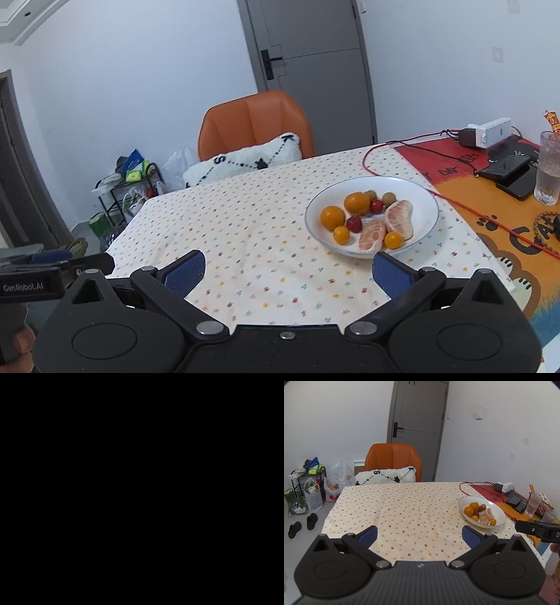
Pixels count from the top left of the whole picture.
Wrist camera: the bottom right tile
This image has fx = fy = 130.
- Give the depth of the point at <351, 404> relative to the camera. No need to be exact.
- 128 cm
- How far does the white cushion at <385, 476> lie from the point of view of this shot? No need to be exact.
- 90 cm
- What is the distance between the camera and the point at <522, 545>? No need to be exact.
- 7 cm
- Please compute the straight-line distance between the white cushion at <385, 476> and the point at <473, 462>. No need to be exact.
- 100 cm
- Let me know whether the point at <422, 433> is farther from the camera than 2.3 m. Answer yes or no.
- no
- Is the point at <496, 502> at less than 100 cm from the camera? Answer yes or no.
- yes
